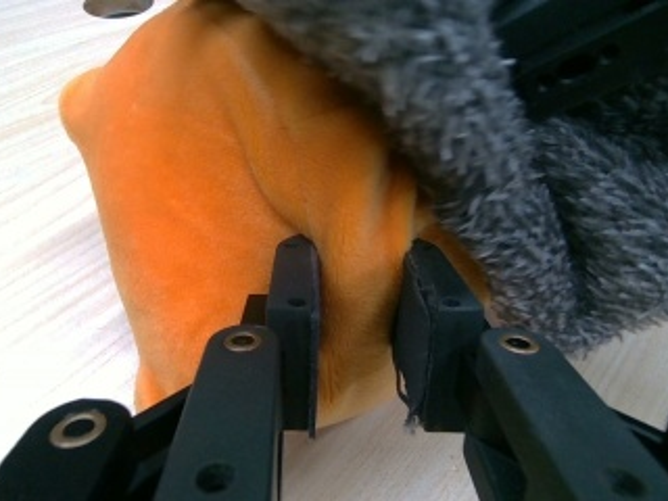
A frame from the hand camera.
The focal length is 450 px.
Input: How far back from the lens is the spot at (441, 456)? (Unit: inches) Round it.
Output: 6 in.
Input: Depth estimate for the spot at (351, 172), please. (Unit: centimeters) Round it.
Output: 9 cm.
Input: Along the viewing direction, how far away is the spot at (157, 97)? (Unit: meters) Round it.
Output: 0.09 m.
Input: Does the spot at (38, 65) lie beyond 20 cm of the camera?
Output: Yes.
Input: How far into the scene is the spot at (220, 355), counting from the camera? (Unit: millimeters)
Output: 66 mm.
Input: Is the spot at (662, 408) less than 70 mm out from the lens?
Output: No.
